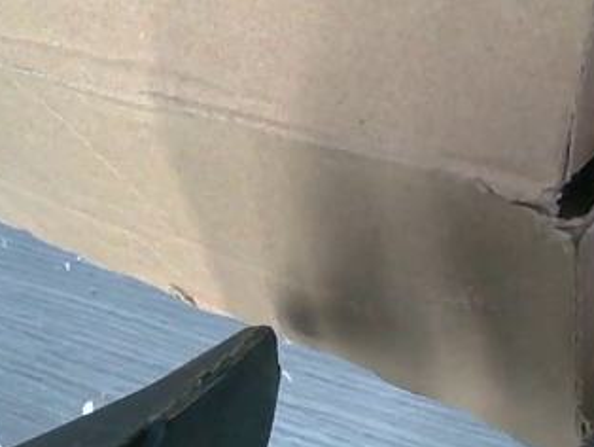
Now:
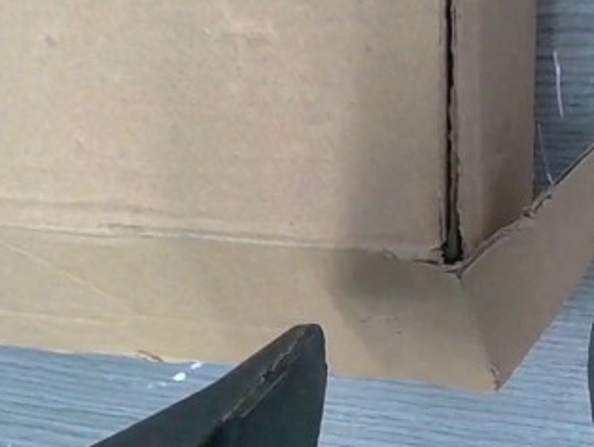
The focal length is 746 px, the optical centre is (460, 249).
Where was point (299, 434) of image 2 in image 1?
on the gripper
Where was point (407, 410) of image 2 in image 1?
hidden
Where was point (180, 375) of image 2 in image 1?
hidden
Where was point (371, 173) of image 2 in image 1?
moved
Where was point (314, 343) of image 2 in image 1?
on the gripper
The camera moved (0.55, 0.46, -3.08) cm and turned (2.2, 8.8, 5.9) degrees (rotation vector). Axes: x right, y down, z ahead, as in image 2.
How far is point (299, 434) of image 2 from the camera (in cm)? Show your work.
In image 1: it moves with the camera, so can't triangulate
Estimated depth ≈ 12.9 cm
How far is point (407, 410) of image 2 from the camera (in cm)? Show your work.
In image 1: hidden, so can't triangulate
Estimated depth ≈ 22.8 cm
